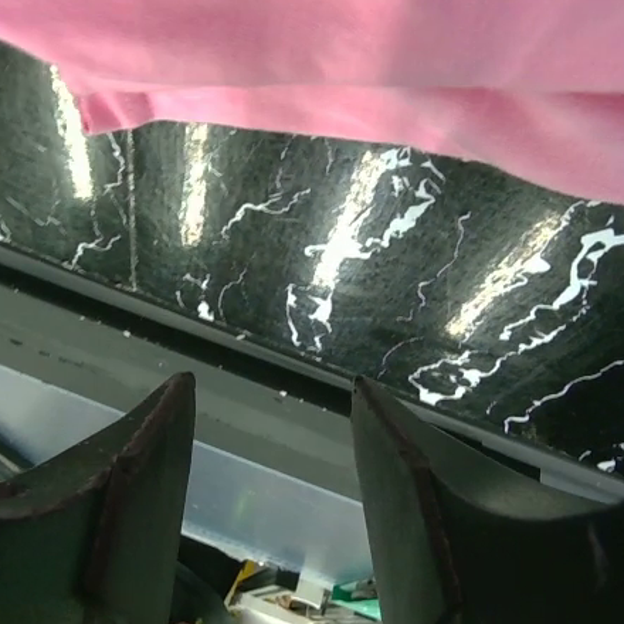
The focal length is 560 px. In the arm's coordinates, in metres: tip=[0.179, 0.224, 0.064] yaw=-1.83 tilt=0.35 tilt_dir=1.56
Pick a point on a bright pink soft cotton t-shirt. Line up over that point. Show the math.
Bright pink soft cotton t-shirt: pixel (572, 78)
Where the gripper would land: (328, 240)
Gap right in the image: about 0.044 m
Gap up in the image: about 0.079 m
Image right, in the arm's axes = (cos(yaw), sin(yaw)) = (cos(-1.83), sin(-1.83)) = (-0.256, -0.967)
Image up, in the arm's axes = (-sin(yaw), cos(yaw)) = (0.967, -0.256)
Move = gap right * image right + gap up * image up = 0.044 * (-0.256, -0.967) + 0.079 * (0.967, -0.256) = (0.065, -0.063) m
New position = tip + move = (0.179, 0.224) + (0.065, -0.063) = (0.244, 0.161) m
Distance to move = sqrt(0.065^2 + (-0.063)^2) = 0.091 m
Lined up before moving (within 0.02 m)? 0.091 >= 0.02, so no
